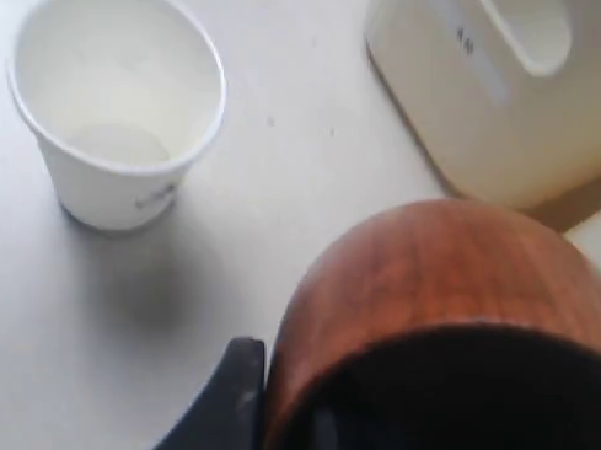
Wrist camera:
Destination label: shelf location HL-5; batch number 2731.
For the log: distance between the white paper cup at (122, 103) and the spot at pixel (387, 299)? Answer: About 222 mm, straight-line.
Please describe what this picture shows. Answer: The picture shows a blurry close view of a reddish-brown rounded object with a dark opening, with a white cup and a cream-coloured container on a pale surface behind it.
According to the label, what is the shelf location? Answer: The shelf location is HL-5.
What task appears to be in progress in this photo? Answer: A gripper appears to be handling a reddish-brown object above a pale surface.
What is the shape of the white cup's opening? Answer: Round
